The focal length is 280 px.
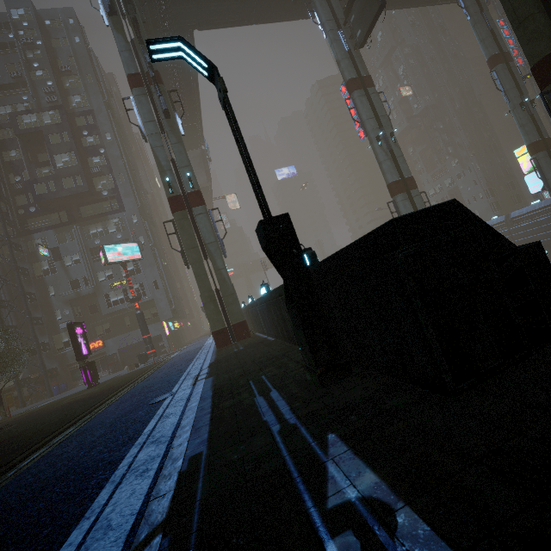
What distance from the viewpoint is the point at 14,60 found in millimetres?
36094

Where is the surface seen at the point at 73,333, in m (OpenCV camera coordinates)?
(-16.04, 4.62, 21.89)

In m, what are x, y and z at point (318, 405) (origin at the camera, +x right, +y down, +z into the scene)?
(0.60, 1.83, 3.87)

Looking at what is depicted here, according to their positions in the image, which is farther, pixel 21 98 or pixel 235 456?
pixel 21 98

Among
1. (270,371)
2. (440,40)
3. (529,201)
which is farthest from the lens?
(529,201)

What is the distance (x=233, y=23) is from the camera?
2781cm

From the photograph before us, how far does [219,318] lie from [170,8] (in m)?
27.5

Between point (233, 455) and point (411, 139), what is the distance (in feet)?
271

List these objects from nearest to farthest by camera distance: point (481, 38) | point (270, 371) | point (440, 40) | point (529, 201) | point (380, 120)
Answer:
point (270, 371)
point (380, 120)
point (481, 38)
point (440, 40)
point (529, 201)

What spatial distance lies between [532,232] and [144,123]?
48.8 metres

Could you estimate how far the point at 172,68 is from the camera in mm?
29219

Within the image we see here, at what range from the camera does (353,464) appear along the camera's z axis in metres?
2.43

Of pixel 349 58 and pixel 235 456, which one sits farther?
pixel 349 58

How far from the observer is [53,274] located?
33.1m

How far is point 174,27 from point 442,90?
58749 mm

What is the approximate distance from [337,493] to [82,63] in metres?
54.3

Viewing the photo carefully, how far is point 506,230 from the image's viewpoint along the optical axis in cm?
4125

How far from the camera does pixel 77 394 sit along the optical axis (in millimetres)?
20422

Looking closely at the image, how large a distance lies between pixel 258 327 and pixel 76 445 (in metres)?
10.9

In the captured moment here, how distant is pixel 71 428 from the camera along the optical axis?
28.4ft

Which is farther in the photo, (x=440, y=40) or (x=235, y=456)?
(x=440, y=40)

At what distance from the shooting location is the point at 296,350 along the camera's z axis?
318 inches

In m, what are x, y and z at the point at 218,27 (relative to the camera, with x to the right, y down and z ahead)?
(-5.71, -24.76, 27.47)
